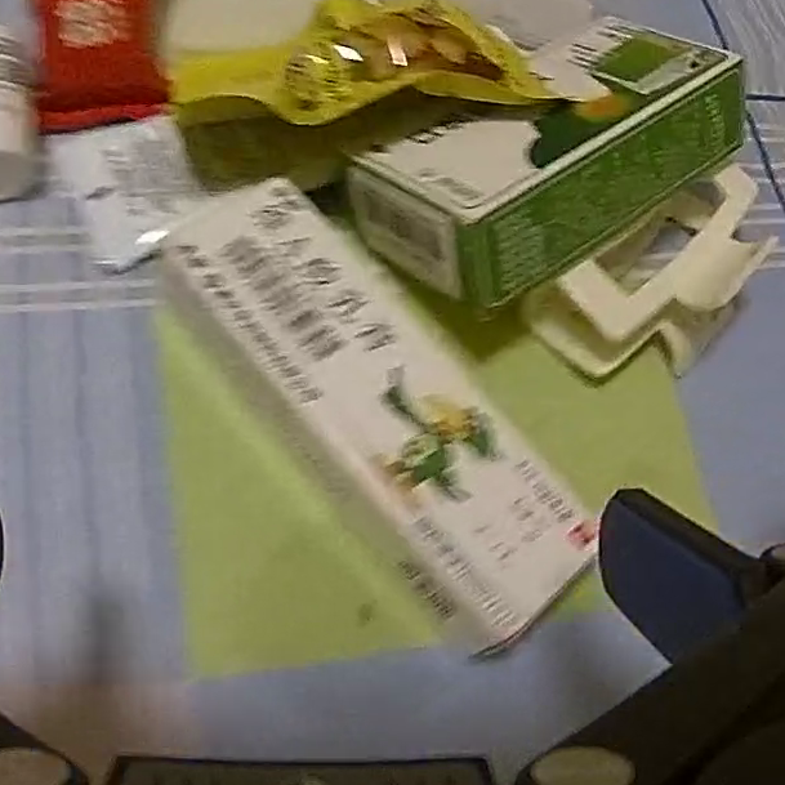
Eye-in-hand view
Whats the length of the small white carton near (279, 293)
Reply in plain English.
I'd guess 128 mm.

Jaw opening for the small white carton near (279, 293)? Reply in plain English.
Around 43 mm, I'd say.

